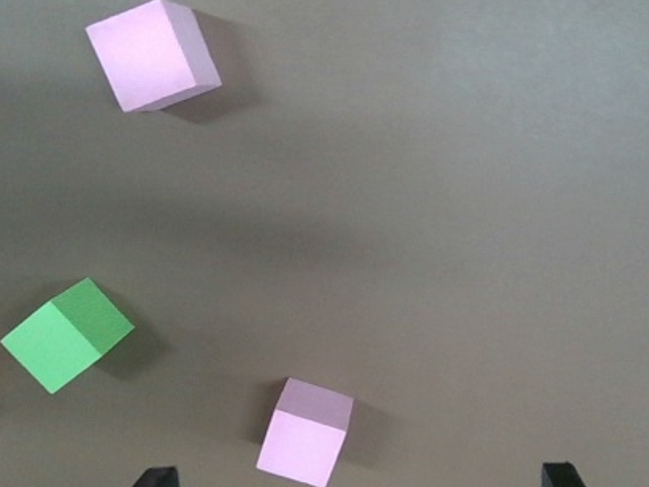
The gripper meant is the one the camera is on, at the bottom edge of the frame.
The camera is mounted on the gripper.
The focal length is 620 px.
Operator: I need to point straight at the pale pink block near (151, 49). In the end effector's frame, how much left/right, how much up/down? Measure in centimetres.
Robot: 16.2 left / 16.8 up
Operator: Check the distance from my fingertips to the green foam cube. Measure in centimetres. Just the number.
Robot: 41.2
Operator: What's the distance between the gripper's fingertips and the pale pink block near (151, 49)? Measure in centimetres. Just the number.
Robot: 36.8
